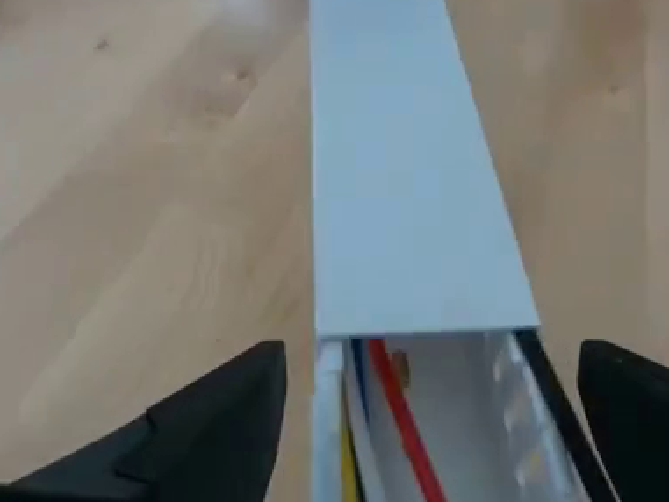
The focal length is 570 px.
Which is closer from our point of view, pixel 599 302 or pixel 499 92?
pixel 599 302

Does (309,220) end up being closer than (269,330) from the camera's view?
No

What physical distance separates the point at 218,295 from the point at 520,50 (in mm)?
194

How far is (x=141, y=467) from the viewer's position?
0.062 metres

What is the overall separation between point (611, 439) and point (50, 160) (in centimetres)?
21.2

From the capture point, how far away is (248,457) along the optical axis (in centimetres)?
8.7

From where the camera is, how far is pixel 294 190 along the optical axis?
21.4 cm

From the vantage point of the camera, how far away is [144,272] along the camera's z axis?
0.190m

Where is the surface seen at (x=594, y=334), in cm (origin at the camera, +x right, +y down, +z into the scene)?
(8.3, 2.7, 17.4)

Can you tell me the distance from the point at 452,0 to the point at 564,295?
191 mm

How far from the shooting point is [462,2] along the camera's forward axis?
0.302m

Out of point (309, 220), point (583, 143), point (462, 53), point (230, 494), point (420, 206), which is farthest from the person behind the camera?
point (462, 53)

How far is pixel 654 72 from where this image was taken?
0.869 feet

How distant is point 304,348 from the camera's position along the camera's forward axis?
0.565 ft

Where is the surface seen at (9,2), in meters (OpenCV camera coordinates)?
(-0.156, -0.120, 0.292)

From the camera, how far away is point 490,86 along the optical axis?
25.6 centimetres

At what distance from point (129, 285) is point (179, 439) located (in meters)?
0.128

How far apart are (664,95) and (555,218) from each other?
106 millimetres

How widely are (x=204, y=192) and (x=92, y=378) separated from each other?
77 millimetres

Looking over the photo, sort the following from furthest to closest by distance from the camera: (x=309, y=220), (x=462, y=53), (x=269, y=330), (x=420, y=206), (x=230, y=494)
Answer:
1. (x=462, y=53)
2. (x=309, y=220)
3. (x=269, y=330)
4. (x=420, y=206)
5. (x=230, y=494)

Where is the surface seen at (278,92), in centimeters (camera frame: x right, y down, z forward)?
(-2.4, -6.9, 25.1)

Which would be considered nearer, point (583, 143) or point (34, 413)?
point (34, 413)

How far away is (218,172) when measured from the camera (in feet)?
0.719
